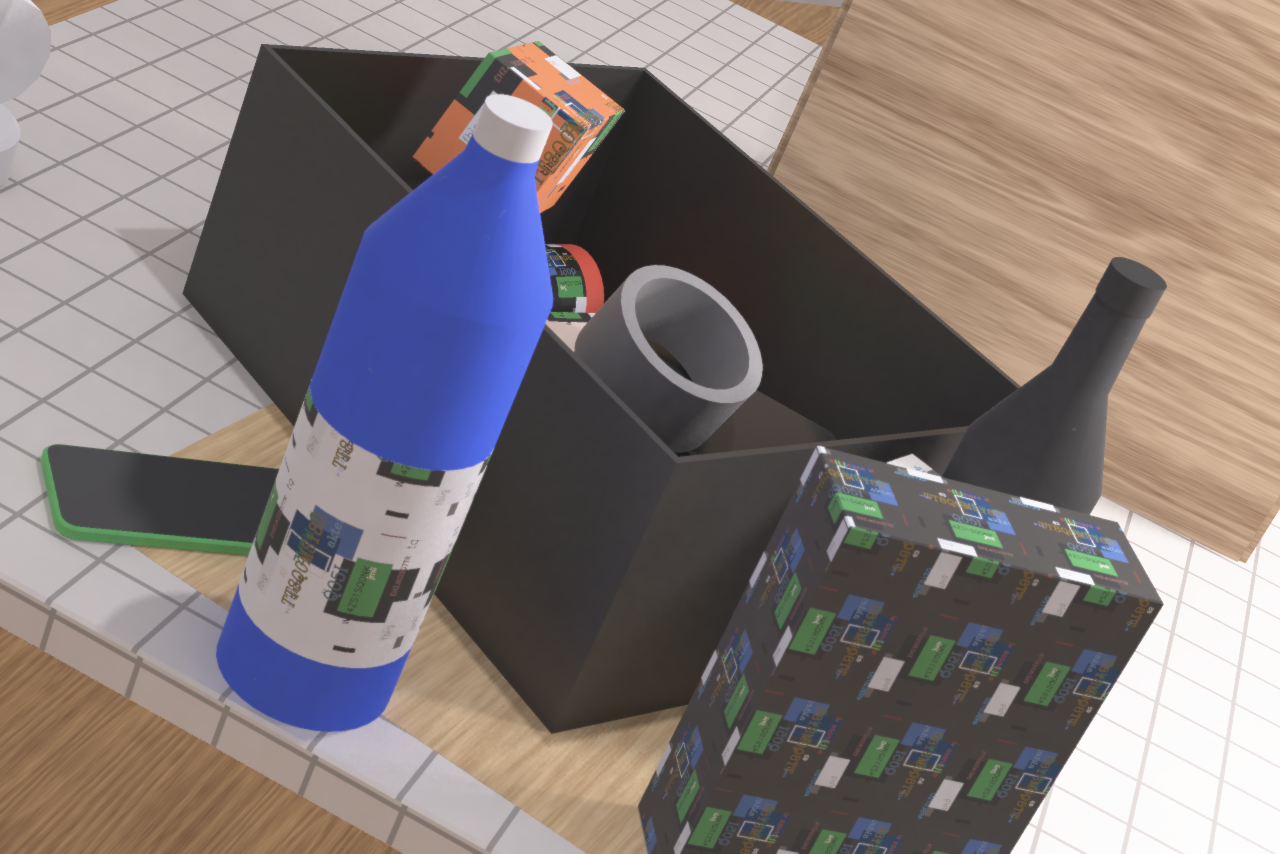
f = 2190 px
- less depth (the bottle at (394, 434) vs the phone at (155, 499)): bottle
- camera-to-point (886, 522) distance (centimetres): 93.4
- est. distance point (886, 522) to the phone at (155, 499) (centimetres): 40.1
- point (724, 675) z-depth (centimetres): 100.8
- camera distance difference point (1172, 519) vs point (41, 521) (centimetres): 47.7
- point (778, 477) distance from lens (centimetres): 107.8
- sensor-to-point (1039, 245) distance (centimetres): 151.0
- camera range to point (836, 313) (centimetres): 133.3
